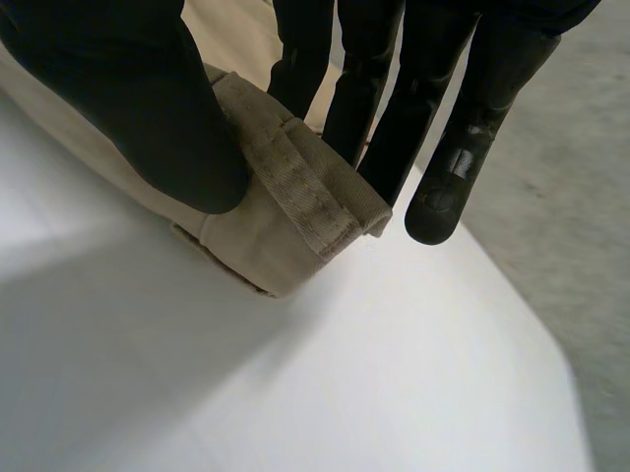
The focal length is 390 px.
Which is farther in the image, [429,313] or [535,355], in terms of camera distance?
[535,355]

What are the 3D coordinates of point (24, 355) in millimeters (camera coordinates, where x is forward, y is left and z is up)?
(120, 89, -38)

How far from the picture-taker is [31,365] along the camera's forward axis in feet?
0.392

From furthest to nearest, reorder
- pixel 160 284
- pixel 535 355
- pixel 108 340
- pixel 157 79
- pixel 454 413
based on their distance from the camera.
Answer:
pixel 535 355
pixel 454 413
pixel 160 284
pixel 108 340
pixel 157 79

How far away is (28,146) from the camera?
0.526 feet

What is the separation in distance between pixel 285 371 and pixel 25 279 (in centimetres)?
12.0

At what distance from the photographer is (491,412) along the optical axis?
1.105ft

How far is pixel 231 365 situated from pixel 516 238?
53.7cm

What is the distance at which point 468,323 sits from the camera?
39.7cm

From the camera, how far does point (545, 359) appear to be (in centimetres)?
52.4

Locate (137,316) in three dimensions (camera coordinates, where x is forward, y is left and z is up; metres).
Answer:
(0.153, 0.069, -0.033)

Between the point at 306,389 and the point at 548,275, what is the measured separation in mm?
526

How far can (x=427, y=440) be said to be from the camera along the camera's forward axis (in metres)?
0.252

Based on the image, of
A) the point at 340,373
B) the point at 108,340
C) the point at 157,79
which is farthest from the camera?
the point at 340,373

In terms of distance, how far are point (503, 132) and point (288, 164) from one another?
540 mm

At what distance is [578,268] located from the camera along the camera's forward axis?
56.0 cm

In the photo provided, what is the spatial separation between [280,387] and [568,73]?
1.789ft

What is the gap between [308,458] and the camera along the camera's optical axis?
179 mm

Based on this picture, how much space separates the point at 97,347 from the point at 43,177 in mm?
76

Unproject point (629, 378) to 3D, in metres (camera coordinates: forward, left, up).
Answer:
(0.565, -0.467, -0.214)

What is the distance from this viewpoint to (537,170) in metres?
0.545

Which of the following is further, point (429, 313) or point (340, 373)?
point (429, 313)

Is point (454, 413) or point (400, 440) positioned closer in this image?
point (400, 440)
